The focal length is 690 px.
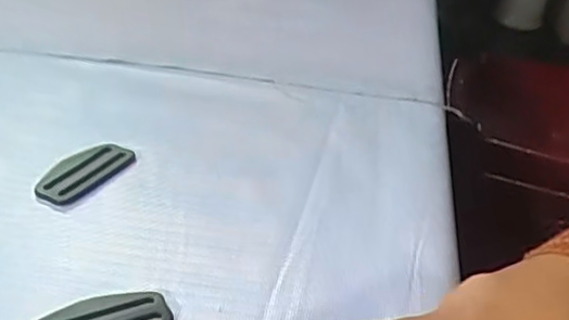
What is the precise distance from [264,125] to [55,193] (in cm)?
14.1

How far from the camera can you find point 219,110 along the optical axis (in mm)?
456

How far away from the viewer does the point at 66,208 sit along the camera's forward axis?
0.352 metres

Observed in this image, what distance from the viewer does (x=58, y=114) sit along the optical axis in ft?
1.427

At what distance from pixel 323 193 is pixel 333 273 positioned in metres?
0.070

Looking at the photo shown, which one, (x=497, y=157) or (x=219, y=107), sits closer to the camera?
(x=219, y=107)

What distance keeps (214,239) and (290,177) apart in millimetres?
73

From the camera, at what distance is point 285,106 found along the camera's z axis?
1.527 feet

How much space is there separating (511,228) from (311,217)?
0.680m

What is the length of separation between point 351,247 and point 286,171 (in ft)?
0.241

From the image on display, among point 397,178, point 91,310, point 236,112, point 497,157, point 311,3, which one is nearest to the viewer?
point 91,310

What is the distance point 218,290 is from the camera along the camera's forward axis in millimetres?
308

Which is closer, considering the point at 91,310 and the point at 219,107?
the point at 91,310

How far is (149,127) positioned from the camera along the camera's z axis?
1.405 ft

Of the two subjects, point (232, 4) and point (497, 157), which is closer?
point (232, 4)

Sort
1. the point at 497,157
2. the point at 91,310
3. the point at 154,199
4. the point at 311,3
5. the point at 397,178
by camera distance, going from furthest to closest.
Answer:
the point at 497,157
the point at 311,3
the point at 397,178
the point at 154,199
the point at 91,310

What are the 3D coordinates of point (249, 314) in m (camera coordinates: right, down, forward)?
(-0.015, 0.067, 0.297)

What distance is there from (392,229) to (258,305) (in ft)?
0.310

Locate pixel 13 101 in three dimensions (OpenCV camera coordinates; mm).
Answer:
(-169, -37, 438)

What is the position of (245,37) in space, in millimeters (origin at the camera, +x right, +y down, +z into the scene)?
(-33, -107, 602)

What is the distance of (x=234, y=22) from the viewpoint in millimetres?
611

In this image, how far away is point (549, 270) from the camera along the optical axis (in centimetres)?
24.4

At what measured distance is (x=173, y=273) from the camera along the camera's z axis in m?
0.316
